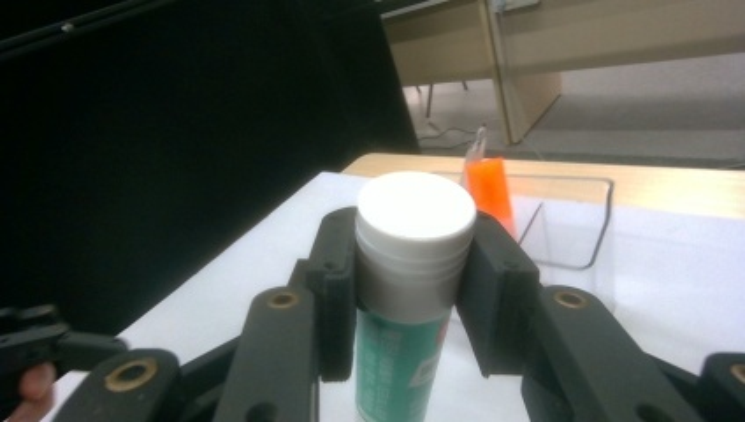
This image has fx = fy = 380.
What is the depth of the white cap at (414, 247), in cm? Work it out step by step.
Physical size: about 2.3 cm
Opposite edges: (359, 247), (468, 247)
Size in the image = 468 - 359 = 109 px
Distance from the camera = focal length * physical size / size in the image = 380 * 2.3 / 109 = 8.0 cm
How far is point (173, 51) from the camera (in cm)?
102.5
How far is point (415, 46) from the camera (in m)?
1.76
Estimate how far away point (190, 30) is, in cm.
105.4
